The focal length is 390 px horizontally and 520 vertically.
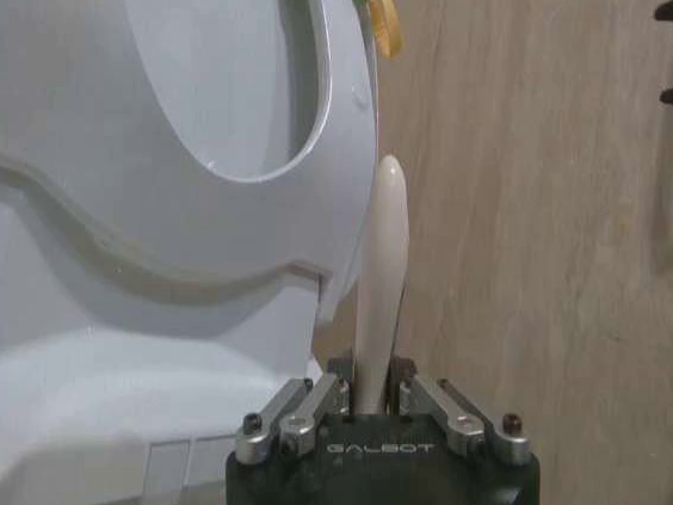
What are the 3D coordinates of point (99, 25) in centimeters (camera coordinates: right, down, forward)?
(-14.2, -10.2, 23.7)

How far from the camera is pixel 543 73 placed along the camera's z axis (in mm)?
680

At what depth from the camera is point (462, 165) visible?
2.491 ft

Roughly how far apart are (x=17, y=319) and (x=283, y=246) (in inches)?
7.47

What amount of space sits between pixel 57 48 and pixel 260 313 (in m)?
0.220

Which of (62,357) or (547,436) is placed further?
(547,436)

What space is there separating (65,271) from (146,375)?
77mm

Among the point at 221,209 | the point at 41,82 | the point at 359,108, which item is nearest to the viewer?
the point at 41,82

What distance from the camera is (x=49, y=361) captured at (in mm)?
252

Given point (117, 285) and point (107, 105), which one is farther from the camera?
point (117, 285)

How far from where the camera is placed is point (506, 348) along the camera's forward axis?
0.651 metres

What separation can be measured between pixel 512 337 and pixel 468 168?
256 millimetres

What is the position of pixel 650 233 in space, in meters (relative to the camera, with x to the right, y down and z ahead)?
(0.461, -0.021, 0.545)

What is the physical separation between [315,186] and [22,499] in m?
0.265

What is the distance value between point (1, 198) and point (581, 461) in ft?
2.276

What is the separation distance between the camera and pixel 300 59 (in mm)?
454

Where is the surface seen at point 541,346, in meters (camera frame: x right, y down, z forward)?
(0.334, 0.116, 0.618)

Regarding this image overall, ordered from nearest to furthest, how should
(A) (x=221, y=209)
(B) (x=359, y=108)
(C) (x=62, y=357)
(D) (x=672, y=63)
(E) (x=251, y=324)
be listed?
(C) (x=62, y=357) → (A) (x=221, y=209) → (E) (x=251, y=324) → (B) (x=359, y=108) → (D) (x=672, y=63)

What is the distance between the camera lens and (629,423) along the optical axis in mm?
530

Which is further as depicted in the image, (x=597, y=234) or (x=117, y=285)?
(x=597, y=234)

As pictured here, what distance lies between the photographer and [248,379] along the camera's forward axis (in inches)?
14.50

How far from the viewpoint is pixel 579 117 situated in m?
0.629

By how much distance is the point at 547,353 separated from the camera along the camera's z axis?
0.610m
